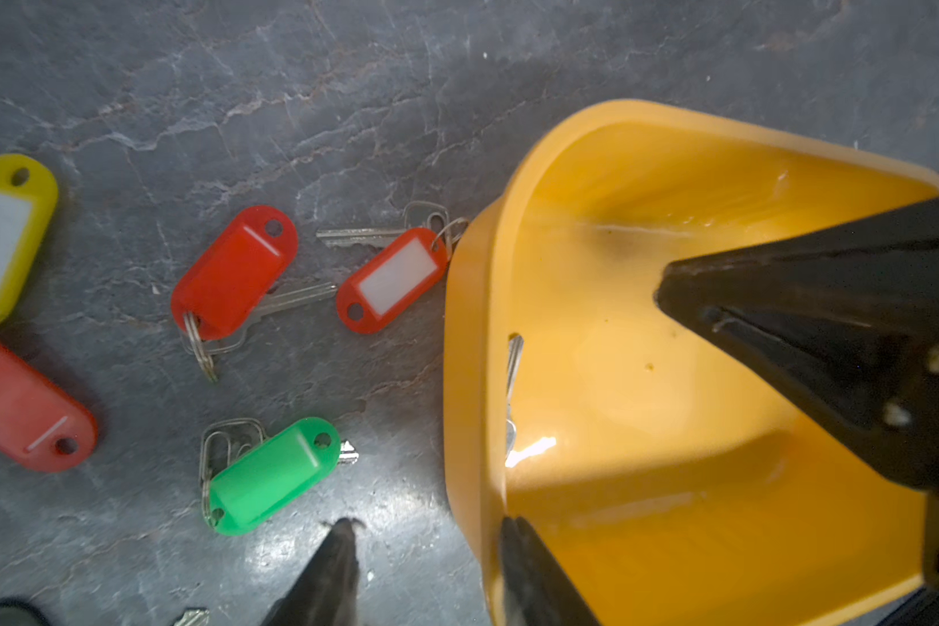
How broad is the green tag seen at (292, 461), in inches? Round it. 1
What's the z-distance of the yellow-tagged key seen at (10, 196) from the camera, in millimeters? 109
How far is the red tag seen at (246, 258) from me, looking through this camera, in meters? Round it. 0.13
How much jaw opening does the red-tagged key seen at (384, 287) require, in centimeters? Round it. 2
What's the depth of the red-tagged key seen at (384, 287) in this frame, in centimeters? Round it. 15
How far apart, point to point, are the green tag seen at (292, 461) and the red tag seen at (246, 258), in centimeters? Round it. 7
